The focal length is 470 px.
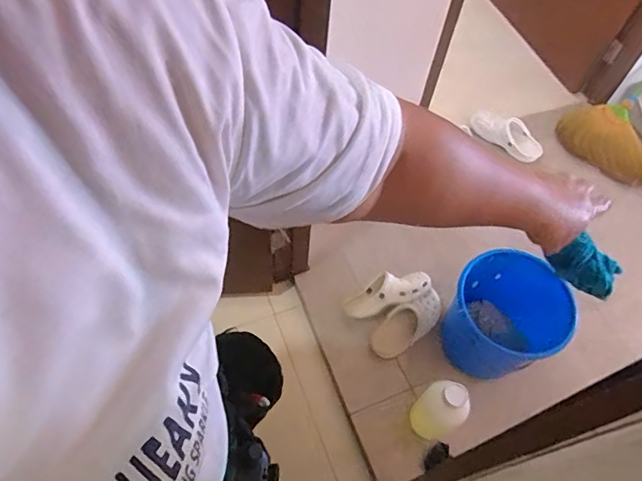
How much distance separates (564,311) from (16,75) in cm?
125.6

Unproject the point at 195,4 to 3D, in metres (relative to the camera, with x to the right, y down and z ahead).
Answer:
(-0.049, -0.092, 0.181)

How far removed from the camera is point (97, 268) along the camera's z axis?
171 millimetres

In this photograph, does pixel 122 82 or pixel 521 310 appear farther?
pixel 521 310

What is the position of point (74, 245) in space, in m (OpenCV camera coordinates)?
(-0.086, 0.002, 0.163)

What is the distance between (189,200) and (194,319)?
0.055 meters

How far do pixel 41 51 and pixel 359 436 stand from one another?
118.6cm

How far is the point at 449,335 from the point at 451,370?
0.326 ft

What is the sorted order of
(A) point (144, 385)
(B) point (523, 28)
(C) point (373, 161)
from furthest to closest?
(B) point (523, 28) > (C) point (373, 161) > (A) point (144, 385)

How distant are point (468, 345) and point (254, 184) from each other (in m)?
1.058

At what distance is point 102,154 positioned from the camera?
16.8 cm

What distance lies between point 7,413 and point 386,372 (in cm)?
115.2

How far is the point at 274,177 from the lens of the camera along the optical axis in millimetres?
250

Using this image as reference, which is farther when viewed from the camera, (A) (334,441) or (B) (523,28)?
(B) (523,28)

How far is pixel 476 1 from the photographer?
2478 millimetres

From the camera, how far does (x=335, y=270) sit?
1388 mm

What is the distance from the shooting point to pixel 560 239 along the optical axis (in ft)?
1.477

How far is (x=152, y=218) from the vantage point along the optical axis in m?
0.189

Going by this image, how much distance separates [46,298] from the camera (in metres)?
0.160

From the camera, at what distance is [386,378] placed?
4.017 ft

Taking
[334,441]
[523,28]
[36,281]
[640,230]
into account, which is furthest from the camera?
[523,28]

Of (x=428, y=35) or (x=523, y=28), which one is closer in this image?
(x=428, y=35)

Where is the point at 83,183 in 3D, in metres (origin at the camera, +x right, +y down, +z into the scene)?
(-0.085, -0.021, 0.168)
